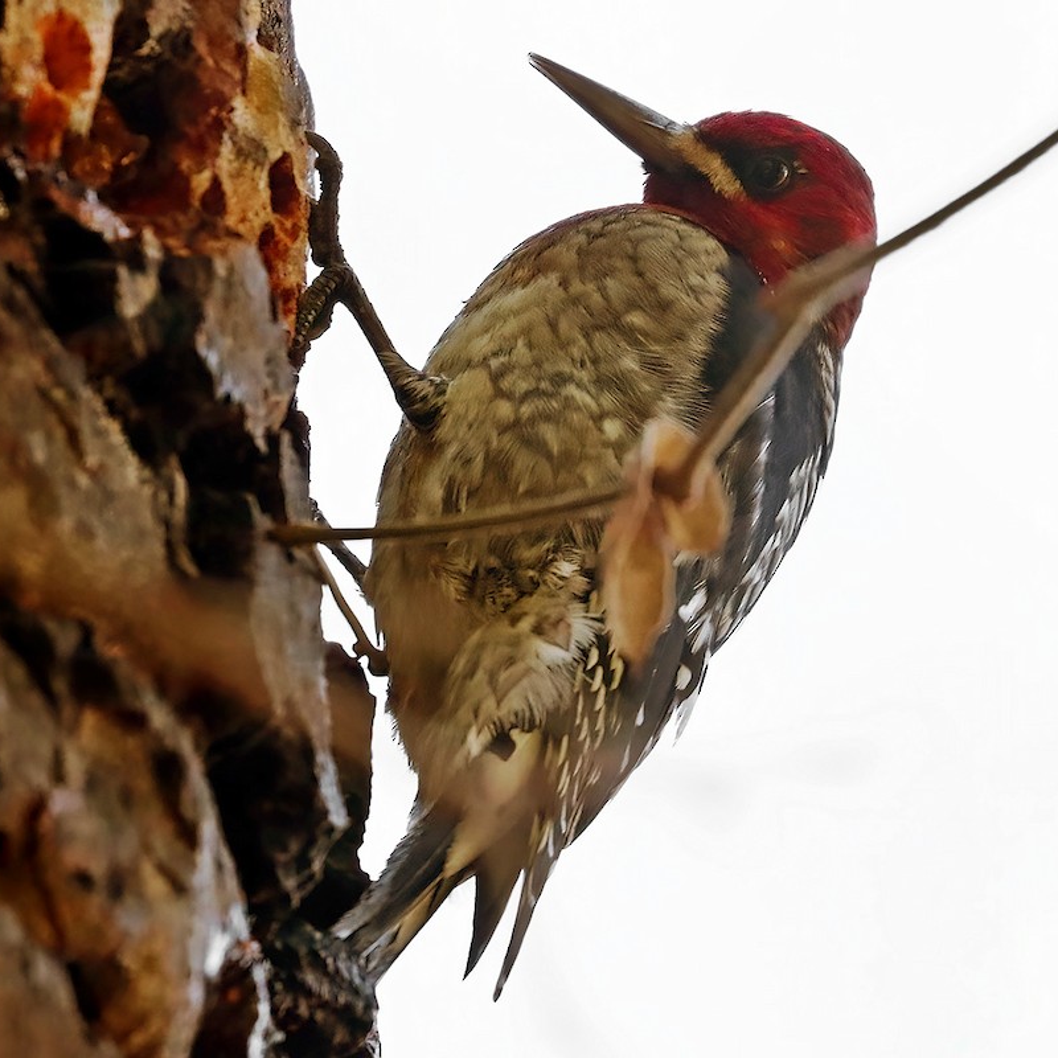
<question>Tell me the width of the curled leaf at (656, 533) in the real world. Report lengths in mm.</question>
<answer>23</answer>
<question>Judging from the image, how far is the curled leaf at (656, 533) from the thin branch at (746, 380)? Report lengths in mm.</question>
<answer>37</answer>
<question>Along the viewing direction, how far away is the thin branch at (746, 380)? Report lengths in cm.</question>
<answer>49.8</answer>
